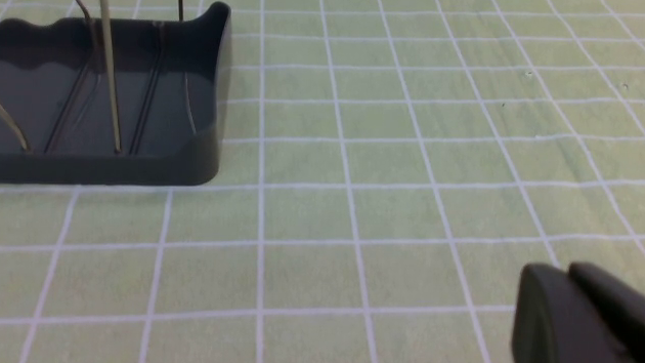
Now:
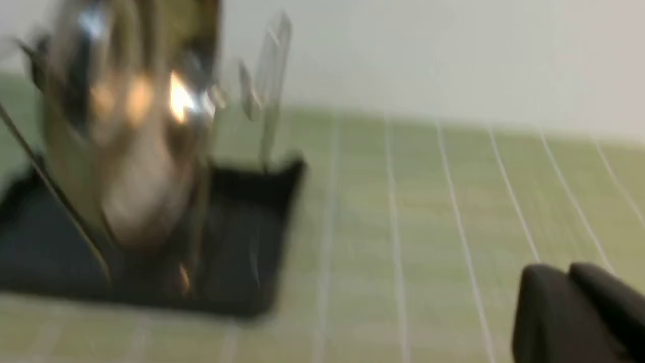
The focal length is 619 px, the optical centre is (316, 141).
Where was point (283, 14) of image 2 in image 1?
out of view
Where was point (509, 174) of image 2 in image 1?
[447, 16]
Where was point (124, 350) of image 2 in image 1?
[49, 216]
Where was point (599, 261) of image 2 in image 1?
[537, 89]
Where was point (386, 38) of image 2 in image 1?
out of view
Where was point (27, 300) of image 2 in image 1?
out of view
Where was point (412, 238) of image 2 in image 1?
[349, 85]
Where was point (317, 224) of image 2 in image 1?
[250, 79]
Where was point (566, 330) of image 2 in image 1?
on the gripper
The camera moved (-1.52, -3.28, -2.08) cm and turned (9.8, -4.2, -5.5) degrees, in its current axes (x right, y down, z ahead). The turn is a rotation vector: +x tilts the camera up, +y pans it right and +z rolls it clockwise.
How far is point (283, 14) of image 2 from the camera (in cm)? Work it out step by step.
Same point in image 1: out of view, so can't triangulate
Estimated depth ≈ 59.6 cm
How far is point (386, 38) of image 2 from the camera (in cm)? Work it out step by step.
Same point in image 1: out of view, so can't triangulate
Estimated depth ≈ 60.6 cm
